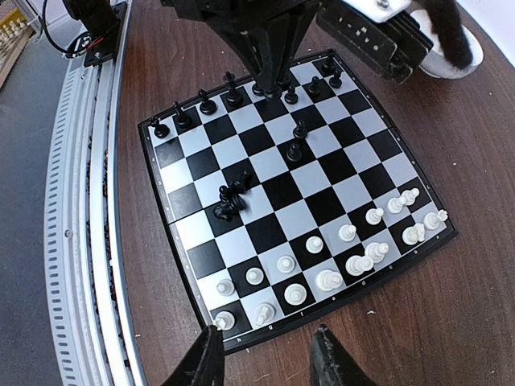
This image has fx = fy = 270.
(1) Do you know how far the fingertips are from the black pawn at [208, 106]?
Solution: 268 mm.
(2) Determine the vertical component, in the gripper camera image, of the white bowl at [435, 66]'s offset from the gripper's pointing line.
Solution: Looks like 124 mm up.
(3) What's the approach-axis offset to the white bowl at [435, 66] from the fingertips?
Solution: 262 mm ahead.
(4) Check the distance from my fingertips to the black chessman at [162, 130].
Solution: About 270 mm from the black chessman at [162, 130].
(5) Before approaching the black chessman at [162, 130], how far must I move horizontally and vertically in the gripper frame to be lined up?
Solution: It's 119 mm left and 31 mm up.
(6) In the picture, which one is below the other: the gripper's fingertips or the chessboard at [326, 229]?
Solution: In the picture, the gripper's fingertips are below the chessboard at [326, 229].
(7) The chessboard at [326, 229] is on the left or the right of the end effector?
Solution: Pretty sure it's right.
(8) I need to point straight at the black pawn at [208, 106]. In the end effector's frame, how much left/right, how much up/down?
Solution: In the tool frame, pointing the fingers straight at the black pawn at [208, 106] calls for a shift of 65 mm left and 55 mm up.
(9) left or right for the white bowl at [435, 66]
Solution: It's right for the white bowl at [435, 66].
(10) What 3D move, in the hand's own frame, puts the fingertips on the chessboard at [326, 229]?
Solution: You'd move 59 mm right, 48 mm down and 155 mm forward.
